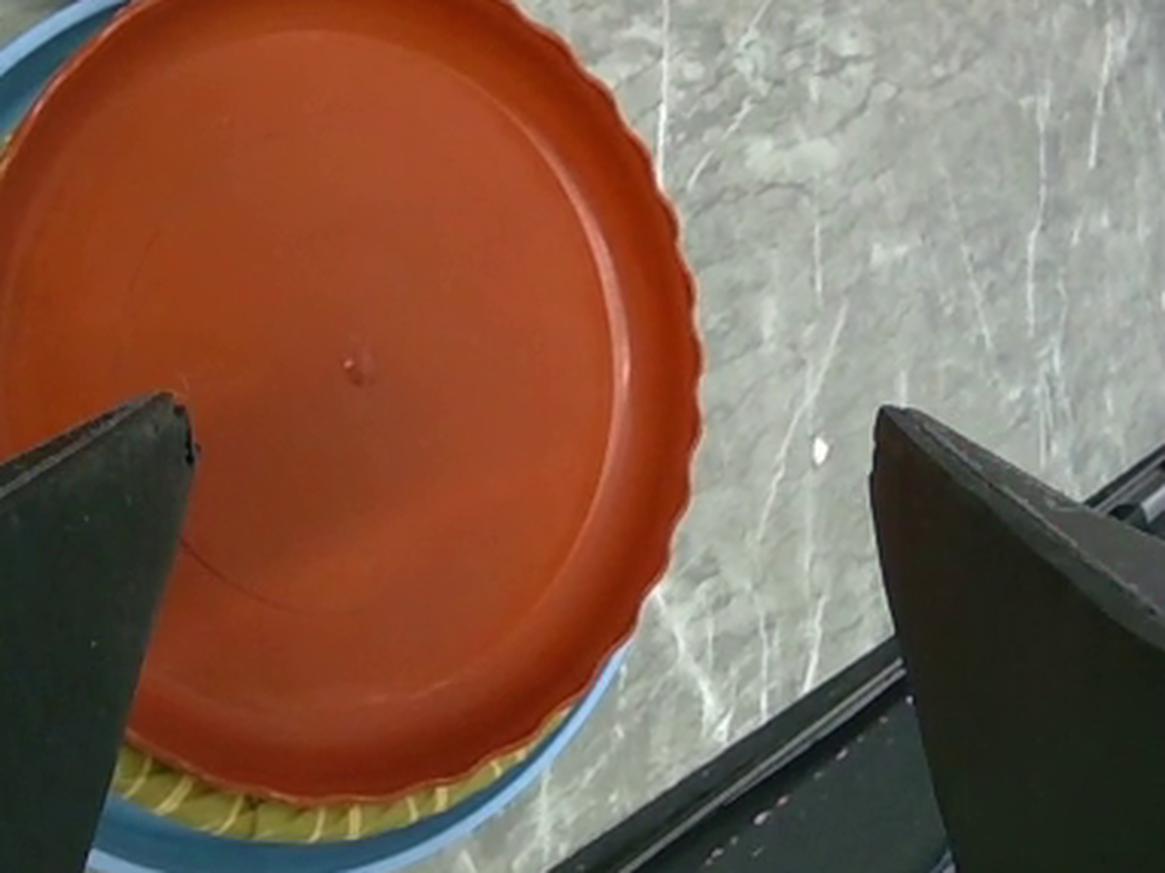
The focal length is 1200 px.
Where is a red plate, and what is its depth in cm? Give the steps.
Pixel: (330, 202)
Opposite edges: (125, 15), (555, 711)
Apparent size = sqrt((555 - 125)^2 + (711 - 15)^2) = 818 px
Physical size: about 17.1 cm
Distance from the camera = focal length * physical size / apparent size = 1200 * 17.1 / 818 = 25.1 cm
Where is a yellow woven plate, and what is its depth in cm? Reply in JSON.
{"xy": [162, 789], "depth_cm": 21.5}
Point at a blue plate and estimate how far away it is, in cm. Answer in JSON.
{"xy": [141, 850], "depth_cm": 22.1}
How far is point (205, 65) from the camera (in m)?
0.24
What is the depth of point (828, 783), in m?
0.38
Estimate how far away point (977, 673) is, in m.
0.11
